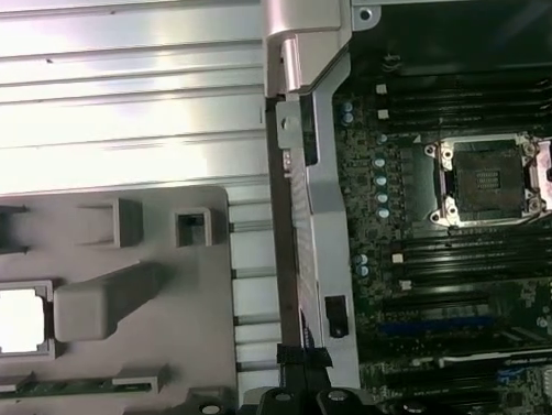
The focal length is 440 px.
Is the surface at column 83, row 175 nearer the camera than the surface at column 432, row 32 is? No
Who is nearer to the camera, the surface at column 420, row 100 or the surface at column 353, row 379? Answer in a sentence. The closer one is the surface at column 353, row 379.
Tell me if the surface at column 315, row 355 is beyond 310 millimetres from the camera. No
